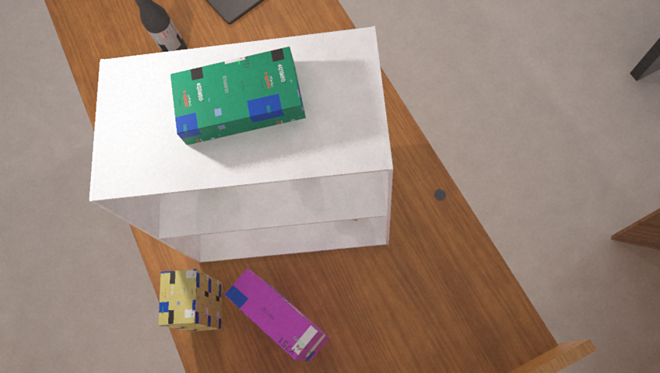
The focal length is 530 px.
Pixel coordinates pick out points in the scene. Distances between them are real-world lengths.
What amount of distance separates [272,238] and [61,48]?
184.5 centimetres

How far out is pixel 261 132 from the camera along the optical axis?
0.72 m

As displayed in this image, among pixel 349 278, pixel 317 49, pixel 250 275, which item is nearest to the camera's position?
pixel 317 49

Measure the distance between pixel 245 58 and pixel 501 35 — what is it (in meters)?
1.78

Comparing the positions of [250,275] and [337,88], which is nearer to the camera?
[337,88]

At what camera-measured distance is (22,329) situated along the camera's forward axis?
78.45 inches

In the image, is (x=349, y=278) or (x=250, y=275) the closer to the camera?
(x=250, y=275)

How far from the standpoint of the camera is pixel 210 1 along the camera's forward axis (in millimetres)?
1338

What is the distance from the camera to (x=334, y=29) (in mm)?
1291

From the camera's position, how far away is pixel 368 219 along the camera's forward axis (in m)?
1.12

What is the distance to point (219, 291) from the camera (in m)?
1.09

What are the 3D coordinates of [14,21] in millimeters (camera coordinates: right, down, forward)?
(-1489, -780, 2480)

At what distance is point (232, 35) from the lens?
4.308 ft

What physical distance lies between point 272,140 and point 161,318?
1.407 feet

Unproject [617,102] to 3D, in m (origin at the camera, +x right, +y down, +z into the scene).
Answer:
(1.131, -0.329, 2.067)

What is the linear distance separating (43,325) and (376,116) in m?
1.83

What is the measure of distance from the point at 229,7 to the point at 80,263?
1275mm

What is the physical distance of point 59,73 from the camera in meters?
2.36

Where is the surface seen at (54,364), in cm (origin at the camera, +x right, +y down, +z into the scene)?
(-101.8, 65.9, 193.9)

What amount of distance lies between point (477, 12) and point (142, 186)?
6.367 feet

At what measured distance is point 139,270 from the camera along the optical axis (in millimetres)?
2026

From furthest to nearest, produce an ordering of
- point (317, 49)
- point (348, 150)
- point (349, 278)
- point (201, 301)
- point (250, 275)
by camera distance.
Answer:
point (349, 278), point (201, 301), point (250, 275), point (317, 49), point (348, 150)
